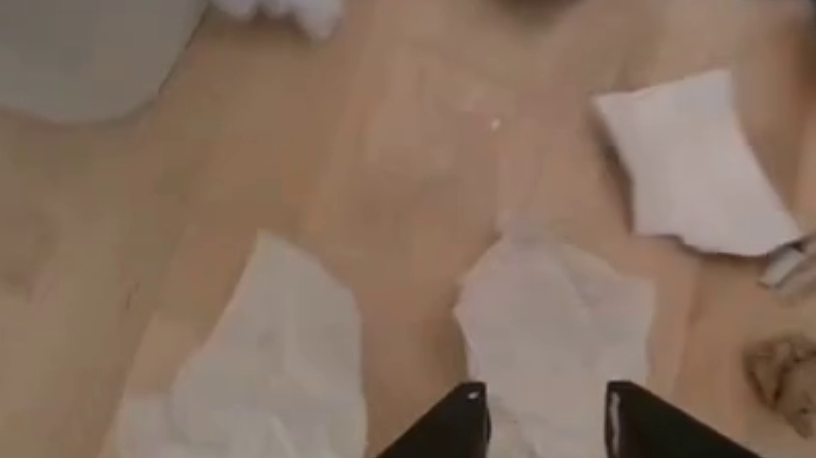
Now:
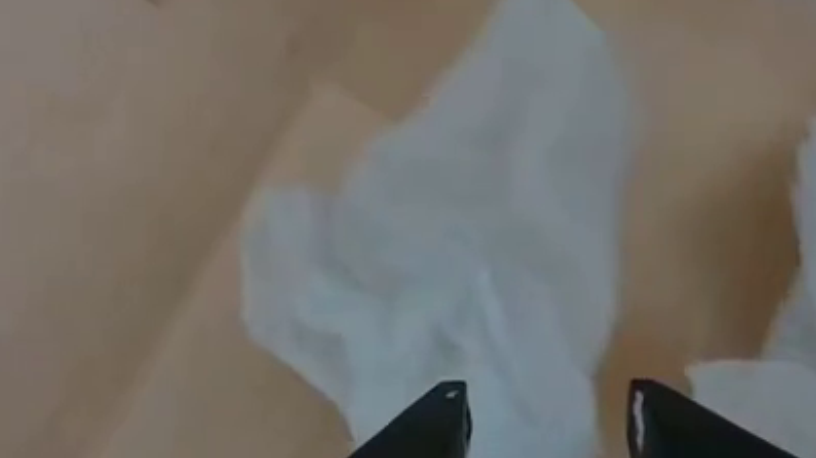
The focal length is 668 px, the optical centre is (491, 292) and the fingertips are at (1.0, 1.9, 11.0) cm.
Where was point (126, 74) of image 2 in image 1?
[12, 346]
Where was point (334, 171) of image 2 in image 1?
[170, 377]
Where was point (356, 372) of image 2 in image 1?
out of view
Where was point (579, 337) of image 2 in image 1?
[350, 443]
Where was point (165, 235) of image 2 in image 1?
[60, 446]
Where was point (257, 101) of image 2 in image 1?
[108, 342]
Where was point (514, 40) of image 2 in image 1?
[266, 275]
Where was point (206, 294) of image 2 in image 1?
out of view
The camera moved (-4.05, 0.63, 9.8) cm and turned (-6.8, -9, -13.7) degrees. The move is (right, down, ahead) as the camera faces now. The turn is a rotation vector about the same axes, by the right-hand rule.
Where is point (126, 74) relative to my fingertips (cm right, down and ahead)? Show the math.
In image 1: (12, 346)
Lens distortion: small
With the camera's turn undone = (12, 346) rotated by (6.8, 9, 13.7) degrees = (162, 172)
Shift in y = 172 − 74 = 98 px
Pixels from centre = 172 − 292 = -120 px
Depth = (focal length × move down − pixels from centre × move ahead) ÷ shift = (668 × 0.63 − (-120) × 9.8) ÷ 98 = (420.84 − (-1176)) ÷ 98 = 1596.84 ÷ 98 = 16.3 cm
Right of the camera = (x − centre x) × depth ÷ focal length = (126 − 491) × 16.3 ÷ 668 = -8.9 cm
Down from the camera = (y − centre y) × depth ÷ focal length = (74 − 292) × 16.3 ÷ 668 = -5.3 cm
Offset = (right, down, depth) − fingertips = (-8.9, -5.3, 16.3) − (1.0, 1.9, 11.0) = (-9.9, -7.2, 5.3) cm
Between the fingers? no
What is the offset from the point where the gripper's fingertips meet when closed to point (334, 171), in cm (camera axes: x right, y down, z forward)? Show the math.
In image 1: (170, 377)
Lens distortion: small
With the camera's turn undone = (170, 377) rotated by (6.8, 9, 13.7) degrees = (290, 234)
Shift in y = 234 − 171 = 63 px
Pixels from centre = 234 − 292 = -58 px
Depth = (focal length × move down − pixels from centre × move ahead) ÷ shift = (668 × 0.63 − (-58) × 9.8) ÷ 63 = (420.84 − (-568.4)) ÷ 63 = 989.24 ÷ 63 = 15.7 cm
Right of the camera = (x − centre x) × depth ÷ focal length = (334 − 491) × 15.7 ÷ 668 = -3.7 cm
Down from the camera = (y − centre y) × depth ÷ focal length = (171 − 292) × 15.7 ÷ 668 = -2.8 cm
Offset = (right, down, depth) − fingertips = (-3.7, -2.8, 15.7) − (1.0, 1.9, 11.0) = (-4.7, -4.7, 4.7) cm
Between the fingers? no
